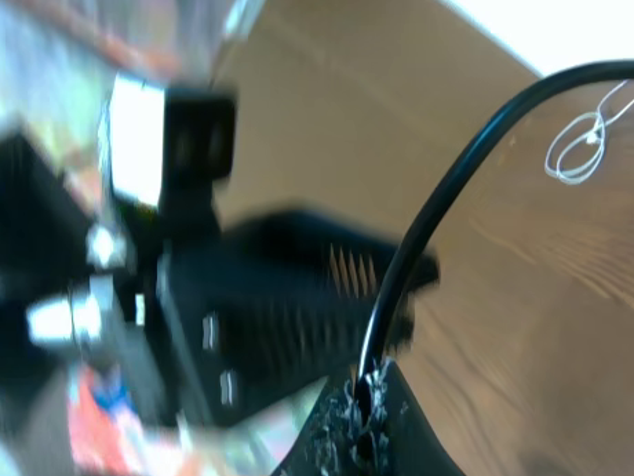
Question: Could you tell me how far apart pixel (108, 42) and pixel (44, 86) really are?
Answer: Approximately 13.5 cm

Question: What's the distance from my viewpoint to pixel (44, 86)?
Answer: Approximately 81.4 cm

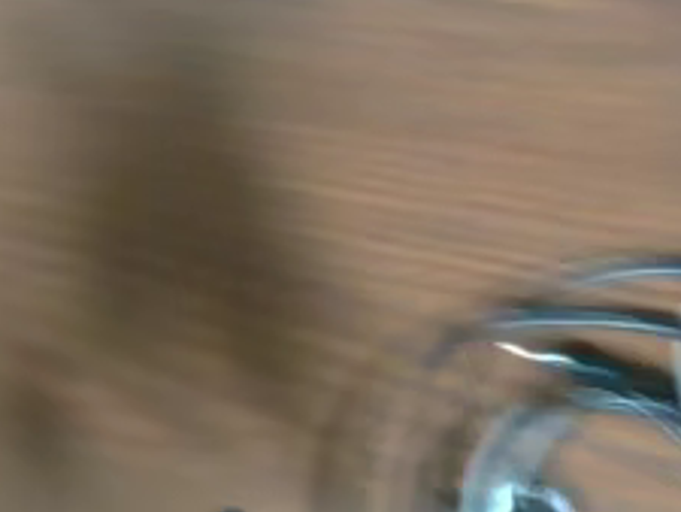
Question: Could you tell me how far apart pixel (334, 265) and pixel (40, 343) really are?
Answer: Approximately 13.4 cm

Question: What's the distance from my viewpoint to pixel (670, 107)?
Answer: Approximately 34.9 cm

